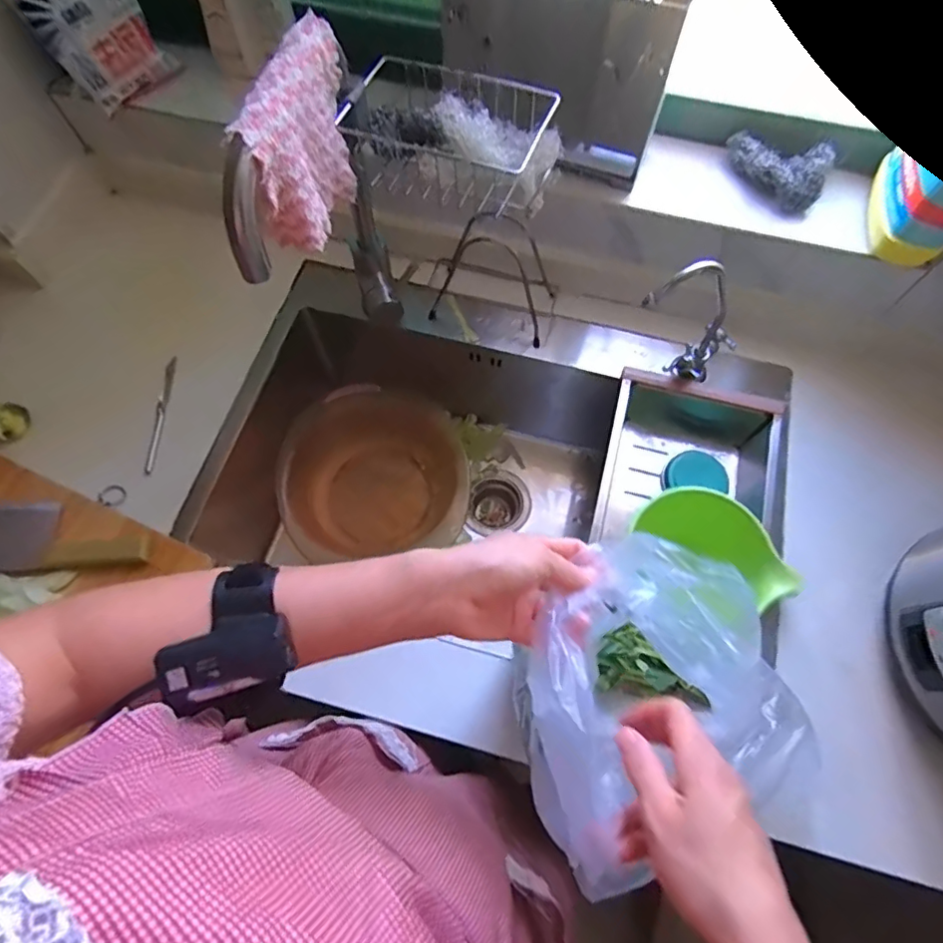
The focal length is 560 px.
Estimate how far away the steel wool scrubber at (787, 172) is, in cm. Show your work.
Edge pixels: (727, 158), (836, 158)
Real span across the line of sight ≈ 12.4 cm
Span in the image = 836 - 727 = 109 px
Distance from the camera = focal length × real span / span in the image = 560 × 12.4 / 109 = 63.7 cm
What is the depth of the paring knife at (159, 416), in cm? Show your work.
Edge pixels: (173, 357), (145, 477)
Real span across the line of sight ≈ 15.2 cm
Span in the image = √((173 - 145)² + (477 - 357)²) = 123 px
Distance from the camera = focal length × real span / span in the image = 560 × 15.2 / 123 = 69.2 cm
